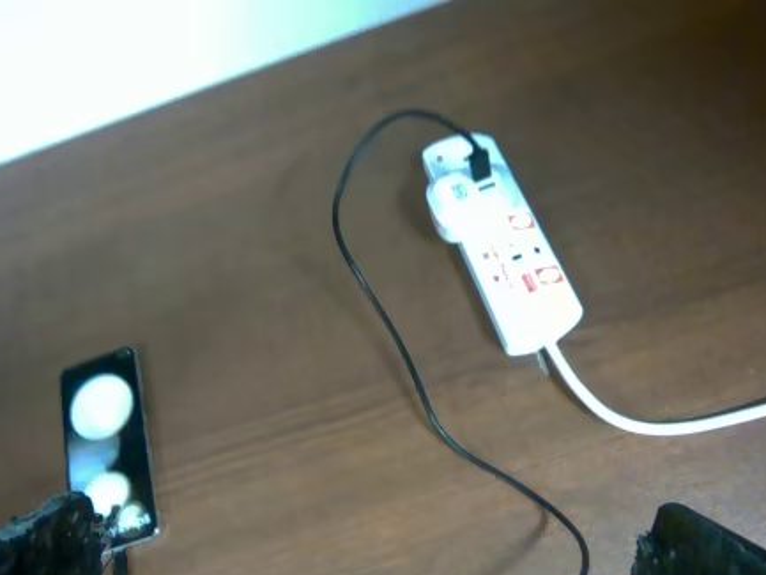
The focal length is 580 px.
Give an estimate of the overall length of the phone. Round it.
16 cm

